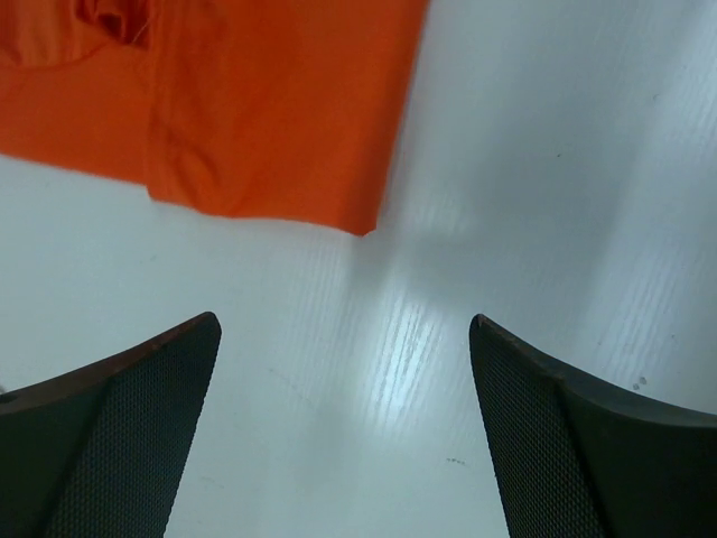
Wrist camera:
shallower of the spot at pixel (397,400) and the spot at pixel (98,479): the spot at pixel (98,479)
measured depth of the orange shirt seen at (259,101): 270 mm
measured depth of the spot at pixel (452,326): 273 mm
